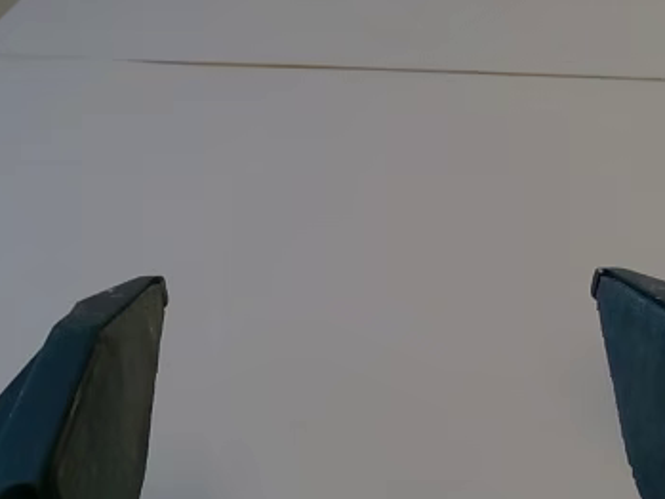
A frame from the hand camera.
In this image, the depth of the spot at pixel column 204, row 130 is roughly 14.8 in.
The spot at pixel column 124, row 463 is at a depth of 3.9 in.
The spot at pixel column 265, row 442 lies at roughly 9.2 in from the camera.
In camera coordinates, the spot at pixel column 44, row 219 has a depth of 12.6 in.
